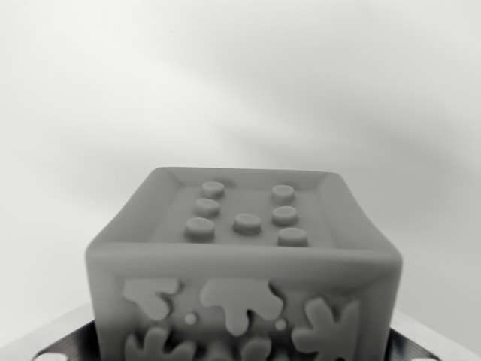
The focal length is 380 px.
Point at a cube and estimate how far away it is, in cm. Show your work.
Location: (226, 265)
Endpoints: (87, 264), (400, 264)
Size in pixels = 400 - 87 = 313 px
Actual size ≈ 5.9 cm
Depth = focal length · actual size / size in pixels = 380 · 5.9 / 313 = 7.2 cm
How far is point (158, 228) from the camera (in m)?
0.080
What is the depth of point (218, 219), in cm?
8.6
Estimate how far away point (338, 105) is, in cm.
20.4
